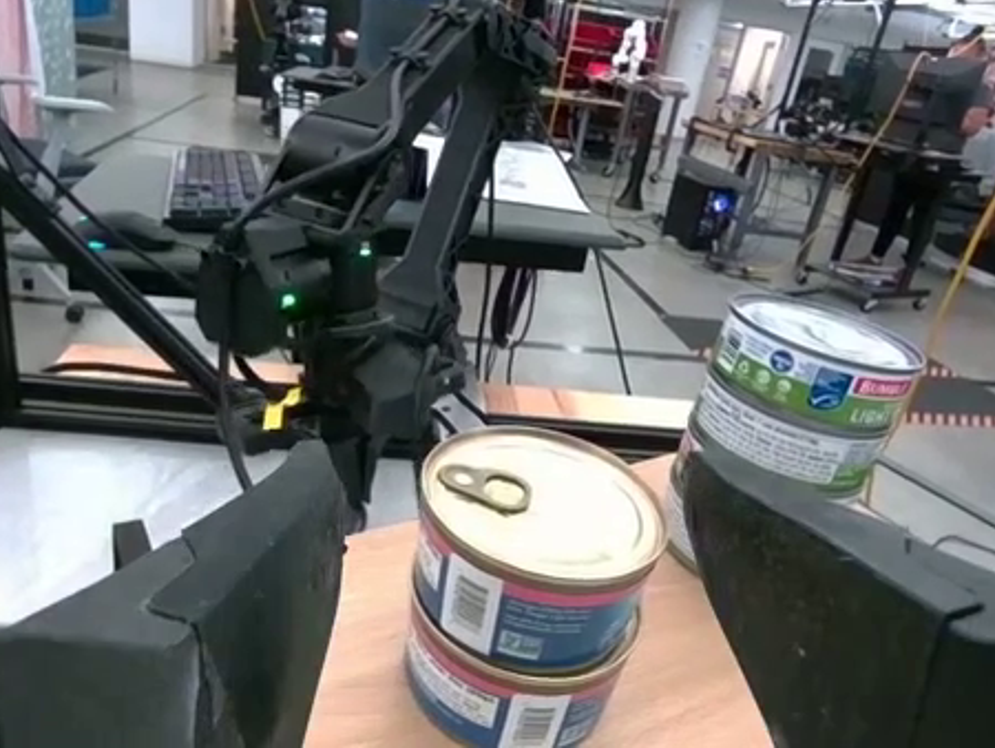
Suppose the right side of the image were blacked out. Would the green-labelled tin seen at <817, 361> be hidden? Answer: Yes.
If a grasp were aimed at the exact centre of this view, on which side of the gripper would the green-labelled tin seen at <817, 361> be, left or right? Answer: Right.
